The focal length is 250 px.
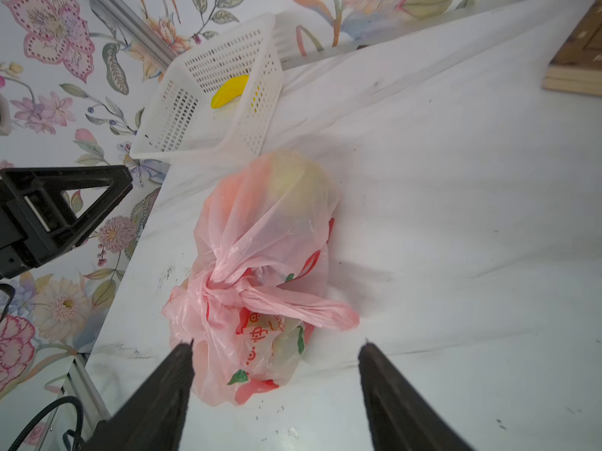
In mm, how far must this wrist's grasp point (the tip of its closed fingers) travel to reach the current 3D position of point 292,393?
248

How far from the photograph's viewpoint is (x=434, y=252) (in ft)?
0.927

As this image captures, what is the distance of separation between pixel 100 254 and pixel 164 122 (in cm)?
35.2

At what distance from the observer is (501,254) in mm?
258

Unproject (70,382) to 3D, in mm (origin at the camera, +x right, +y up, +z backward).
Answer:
(-541, -342, -543)

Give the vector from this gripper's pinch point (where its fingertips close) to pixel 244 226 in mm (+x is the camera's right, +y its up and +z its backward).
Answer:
(-50, 47, -163)

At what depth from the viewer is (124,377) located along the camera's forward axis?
45.7cm

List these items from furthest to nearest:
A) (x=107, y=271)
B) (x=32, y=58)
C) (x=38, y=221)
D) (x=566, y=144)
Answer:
(x=107, y=271) → (x=32, y=58) → (x=566, y=144) → (x=38, y=221)

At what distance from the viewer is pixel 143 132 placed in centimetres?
54.0

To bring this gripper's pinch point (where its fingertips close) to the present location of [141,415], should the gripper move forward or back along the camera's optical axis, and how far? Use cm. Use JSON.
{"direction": "back", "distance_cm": 3.1}

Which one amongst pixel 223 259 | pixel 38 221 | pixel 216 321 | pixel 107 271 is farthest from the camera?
pixel 107 271

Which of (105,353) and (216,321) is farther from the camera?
(105,353)

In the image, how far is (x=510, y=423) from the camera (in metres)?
0.223

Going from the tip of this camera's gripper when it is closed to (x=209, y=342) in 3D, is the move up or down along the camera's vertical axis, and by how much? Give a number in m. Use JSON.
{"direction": "down", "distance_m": 0.051}

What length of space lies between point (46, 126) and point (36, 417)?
0.519 metres

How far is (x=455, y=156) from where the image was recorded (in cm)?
30.3

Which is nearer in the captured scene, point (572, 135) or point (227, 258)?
point (227, 258)

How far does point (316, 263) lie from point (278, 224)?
0.092 meters

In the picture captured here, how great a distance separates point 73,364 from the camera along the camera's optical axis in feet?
1.843

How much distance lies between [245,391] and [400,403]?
0.199m

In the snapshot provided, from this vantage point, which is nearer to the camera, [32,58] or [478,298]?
[478,298]

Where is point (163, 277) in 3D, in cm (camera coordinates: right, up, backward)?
(-28.5, -9.8, -49.2)

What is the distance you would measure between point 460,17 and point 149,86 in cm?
67.6

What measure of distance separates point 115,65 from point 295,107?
0.475 m

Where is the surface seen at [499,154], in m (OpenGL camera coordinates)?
(0.203, 0.070, -0.284)

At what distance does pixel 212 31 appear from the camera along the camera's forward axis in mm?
530

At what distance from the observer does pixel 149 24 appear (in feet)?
1.826
